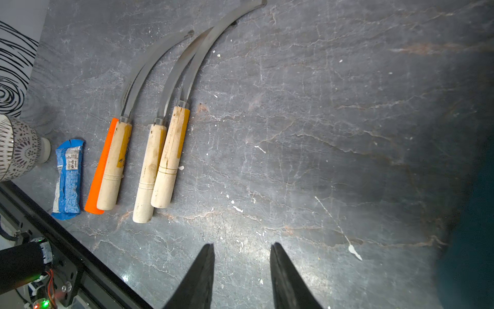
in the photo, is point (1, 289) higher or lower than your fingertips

In the photo, point (1, 289) appears lower than the fingertips.

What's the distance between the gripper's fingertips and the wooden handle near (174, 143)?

6.8 inches in a straight line.

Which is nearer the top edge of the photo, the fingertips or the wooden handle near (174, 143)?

The wooden handle near (174, 143) is nearer the top of the photo than the fingertips.

